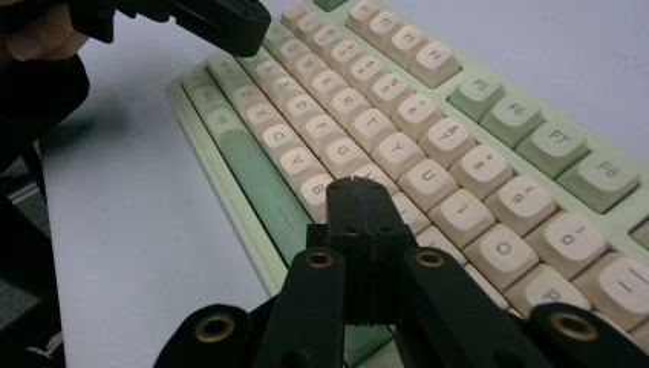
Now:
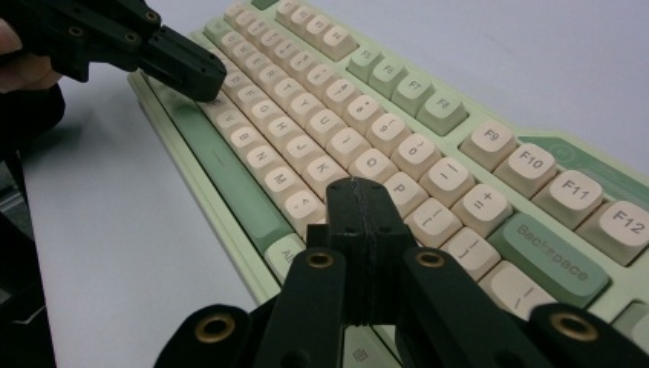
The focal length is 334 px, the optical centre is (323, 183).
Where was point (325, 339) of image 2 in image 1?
on the gripper
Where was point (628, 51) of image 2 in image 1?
out of view
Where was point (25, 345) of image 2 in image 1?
out of view
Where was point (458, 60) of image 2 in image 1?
[578, 88]
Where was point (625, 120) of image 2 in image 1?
out of view
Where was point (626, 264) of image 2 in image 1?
out of view
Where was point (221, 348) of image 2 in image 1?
on the gripper
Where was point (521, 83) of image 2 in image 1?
out of view
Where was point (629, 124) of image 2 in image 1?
out of view
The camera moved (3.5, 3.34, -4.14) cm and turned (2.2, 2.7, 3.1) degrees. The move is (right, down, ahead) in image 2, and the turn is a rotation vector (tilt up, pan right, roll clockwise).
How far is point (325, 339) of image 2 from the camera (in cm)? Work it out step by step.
Same point in image 1: it moves with the camera, so can't triangulate
Estimated depth ~ 4.9 cm
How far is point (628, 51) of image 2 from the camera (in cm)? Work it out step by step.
Same point in image 1: out of view, so can't triangulate
Estimated depth ~ 21.3 cm
